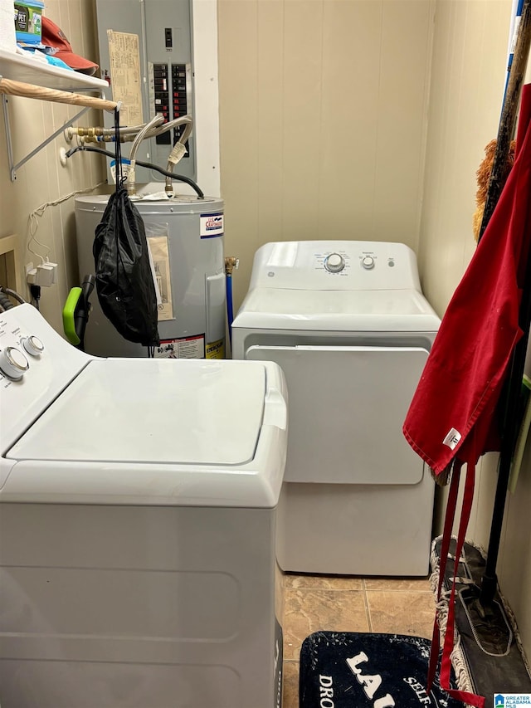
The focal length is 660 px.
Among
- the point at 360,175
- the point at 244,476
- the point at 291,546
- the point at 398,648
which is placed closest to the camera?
the point at 244,476

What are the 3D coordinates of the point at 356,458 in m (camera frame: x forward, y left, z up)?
(2.08, -0.29, -0.33)

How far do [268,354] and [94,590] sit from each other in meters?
1.00

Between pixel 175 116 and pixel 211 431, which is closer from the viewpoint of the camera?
pixel 211 431

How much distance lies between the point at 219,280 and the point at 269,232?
594 mm

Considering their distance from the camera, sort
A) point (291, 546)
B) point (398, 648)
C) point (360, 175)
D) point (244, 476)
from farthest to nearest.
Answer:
point (360, 175)
point (291, 546)
point (398, 648)
point (244, 476)

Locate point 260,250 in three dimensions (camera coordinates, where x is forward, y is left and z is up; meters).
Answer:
(2.51, 0.02, 0.40)

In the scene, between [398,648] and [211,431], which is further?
[398,648]

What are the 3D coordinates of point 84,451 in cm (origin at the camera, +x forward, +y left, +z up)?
(115, 32, -17)

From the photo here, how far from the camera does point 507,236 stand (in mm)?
1225

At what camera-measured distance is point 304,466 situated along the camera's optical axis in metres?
2.09

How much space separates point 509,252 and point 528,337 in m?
0.18

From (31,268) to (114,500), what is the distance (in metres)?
0.92

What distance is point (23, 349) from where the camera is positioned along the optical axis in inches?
55.1

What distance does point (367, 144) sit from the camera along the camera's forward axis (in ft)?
8.45

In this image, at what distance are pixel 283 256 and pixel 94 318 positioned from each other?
0.76 meters

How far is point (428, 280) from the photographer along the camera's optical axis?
2445 mm

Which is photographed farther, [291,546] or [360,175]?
[360,175]

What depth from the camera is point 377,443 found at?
2.06m

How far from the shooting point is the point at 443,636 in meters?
1.62

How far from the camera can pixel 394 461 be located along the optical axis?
2.07 metres

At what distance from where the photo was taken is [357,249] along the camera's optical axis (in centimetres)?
244

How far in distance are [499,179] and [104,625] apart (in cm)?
112
